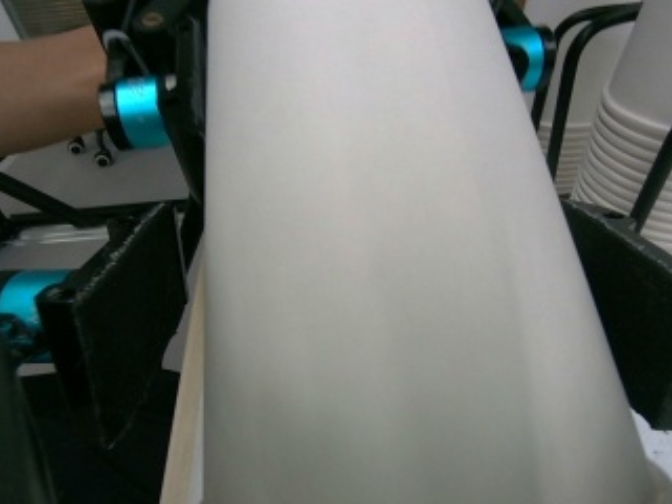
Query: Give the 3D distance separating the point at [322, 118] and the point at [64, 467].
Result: 0.367 m
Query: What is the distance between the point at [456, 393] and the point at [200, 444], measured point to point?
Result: 0.185 m
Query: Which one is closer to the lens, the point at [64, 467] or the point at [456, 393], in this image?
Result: The point at [456, 393]
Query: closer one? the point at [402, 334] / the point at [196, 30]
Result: The point at [402, 334]
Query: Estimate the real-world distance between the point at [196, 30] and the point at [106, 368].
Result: 0.081 m
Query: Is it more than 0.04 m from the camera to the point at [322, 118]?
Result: Yes
